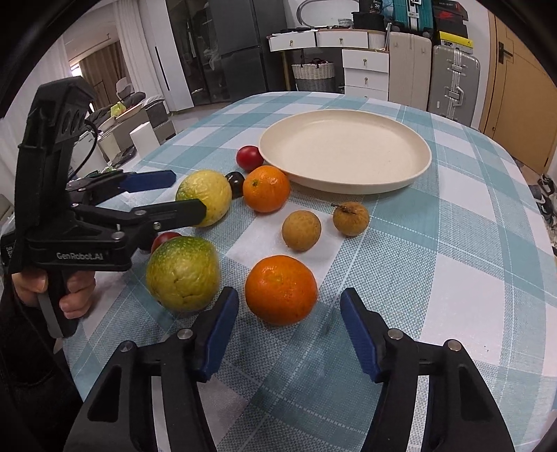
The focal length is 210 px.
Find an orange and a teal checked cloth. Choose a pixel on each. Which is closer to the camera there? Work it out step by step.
Orange: at (281, 288), depth ≈ 10.5 cm
Teal checked cloth: at (453, 256), depth ≈ 13.3 cm
Comparison: 10.5 < 13.3
Closer: orange
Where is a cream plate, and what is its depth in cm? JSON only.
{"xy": [335, 151], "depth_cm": 23.4}
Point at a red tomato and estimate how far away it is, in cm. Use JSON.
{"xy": [248, 157], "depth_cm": 21.5}
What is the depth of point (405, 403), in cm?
4.1
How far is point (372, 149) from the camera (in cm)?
22.9
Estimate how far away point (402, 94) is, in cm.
107.5
